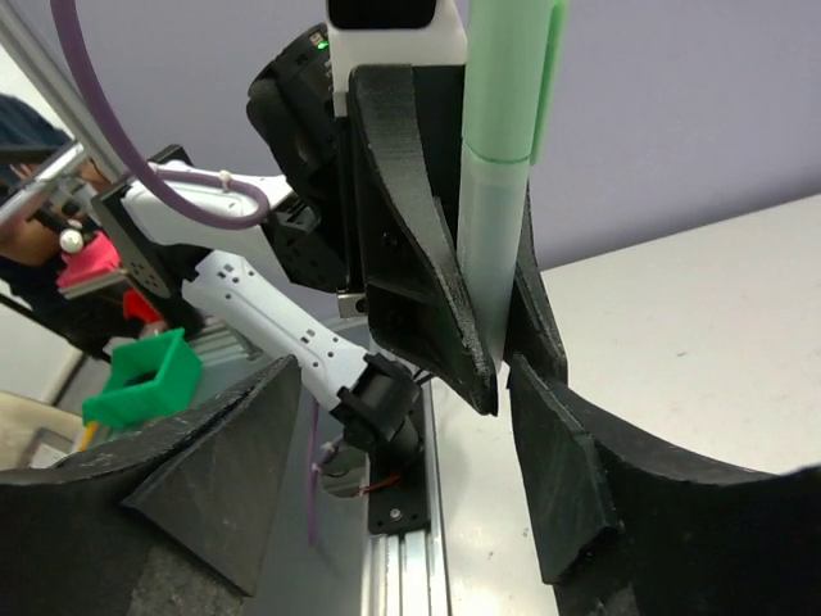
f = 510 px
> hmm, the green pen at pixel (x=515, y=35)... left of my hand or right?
right
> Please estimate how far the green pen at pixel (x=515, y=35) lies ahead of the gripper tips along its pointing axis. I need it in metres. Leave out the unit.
0.028
